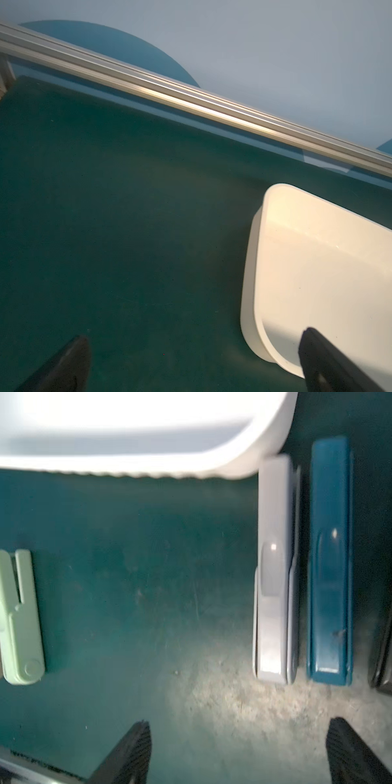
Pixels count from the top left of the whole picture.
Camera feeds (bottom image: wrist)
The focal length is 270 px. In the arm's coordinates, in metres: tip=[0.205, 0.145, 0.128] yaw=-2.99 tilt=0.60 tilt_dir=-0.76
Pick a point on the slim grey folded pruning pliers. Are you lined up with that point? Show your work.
Slim grey folded pruning pliers: at (275, 568)
Spot straight below the gripper: (288, 675)
Error right in the picture ~ -0.008 m
Error up in the picture ~ 0.068 m
Picture right, in the arm's axes = (cos(yaw), sin(yaw)) = (cos(-2.99), sin(-2.99)) = (-0.989, -0.151)
Picture up, in the arm's axes = (-sin(yaw), cos(yaw)) = (0.151, -0.989)
Move = error right * picture right + error up * picture up = -0.008 * (-0.989, -0.151) + 0.068 * (0.151, -0.989) = (0.018, -0.066) m
Goal = tip + move = (0.205, 0.145) + (0.018, -0.066) = (0.223, 0.079) m
Distance to move = sqrt(0.018**2 + (-0.066)**2) = 0.068 m
Lined up (within 0.02 m)? 0.068 >= 0.02, so no
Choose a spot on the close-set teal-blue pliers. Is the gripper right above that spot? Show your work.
Close-set teal-blue pliers: at (329, 561)
Spot straight below the gripper: (288, 675)
Error right in the picture ~ 0.026 m
Error up in the picture ~ 0.070 m
Picture right, in the arm's axes = (cos(yaw), sin(yaw)) = (cos(-2.99), sin(-2.99)) = (-0.989, -0.151)
Picture up, in the arm's axes = (-sin(yaw), cos(yaw)) = (0.151, -0.989)
Move = error right * picture right + error up * picture up = 0.026 * (-0.989, -0.151) + 0.070 * (0.151, -0.989) = (-0.015, -0.073) m
Goal = tip + move = (0.205, 0.145) + (-0.015, -0.073) = (0.190, 0.072) m
Distance to move = sqrt((-0.015)**2 + (-0.073)**2) = 0.075 m
Lined up (within 0.02 m)? 0.075 >= 0.02, so no
